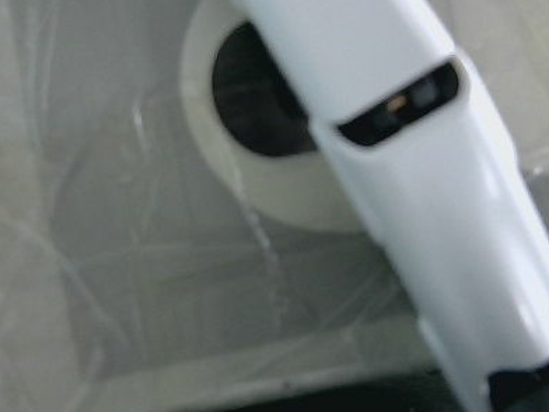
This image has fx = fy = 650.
Input: What distance is there between the surface at (x=346, y=318) and the surface at (x=392, y=219)?
Output: 5.0 cm
Input: Measured from the camera, is the surface at (x=346, y=318) farther than the surface at (x=392, y=219)?
Output: yes
Input: Camera distance of the surface at (x=426, y=67)?
Output: 14.6 cm
Input: Compute the depth of the surface at (x=376, y=195) in camera coordinates.
Output: 14.9 cm
Input: Depth reading at the surface at (x=81, y=386)?
Output: 18.5 cm
Input: Give me the range from the camera to the surface at (x=261, y=349).
Output: 18.6 cm
